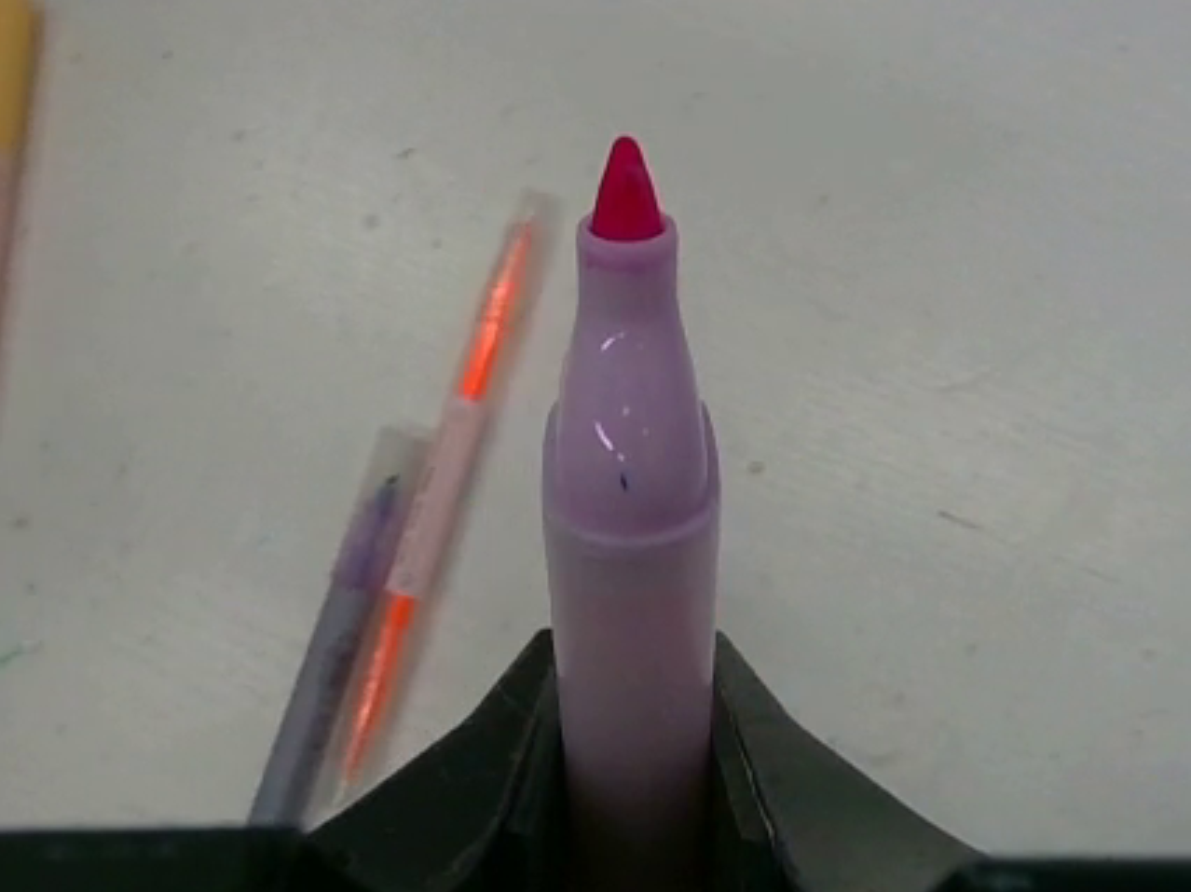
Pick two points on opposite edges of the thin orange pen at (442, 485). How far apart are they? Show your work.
True span: about 14.9 cm
Edge pixels: (341, 789), (537, 203)
Apparent span = sqrt((537 - 341)^2 + (789 - 203)^2) = 618 px
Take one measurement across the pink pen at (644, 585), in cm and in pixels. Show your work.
True span: about 1.4 cm
Edge pixels: (549, 585), (714, 585)
Apparent span = 714 - 549 = 165 px
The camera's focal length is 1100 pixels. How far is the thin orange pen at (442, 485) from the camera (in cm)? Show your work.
Depth = focal length * true span / apparent span = 1100 * 14.9 / 618 = 26.5 cm
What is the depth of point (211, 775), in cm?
26.7
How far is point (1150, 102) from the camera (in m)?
0.255
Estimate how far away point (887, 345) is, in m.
0.258
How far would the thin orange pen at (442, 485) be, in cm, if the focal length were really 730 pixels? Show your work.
Depth = focal length * true span / apparent span = 730 * 14.9 / 618 = 17.6 cm
